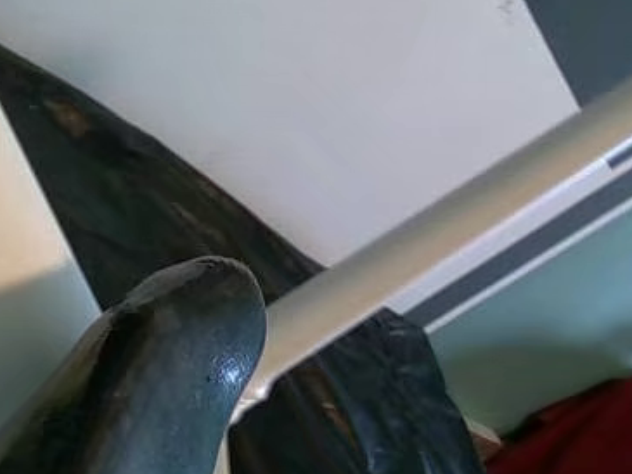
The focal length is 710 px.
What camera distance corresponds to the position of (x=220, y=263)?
9.1cm

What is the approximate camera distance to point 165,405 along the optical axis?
0.070 metres

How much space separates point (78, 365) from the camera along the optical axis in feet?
0.222

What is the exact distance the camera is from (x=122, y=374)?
6.7 centimetres
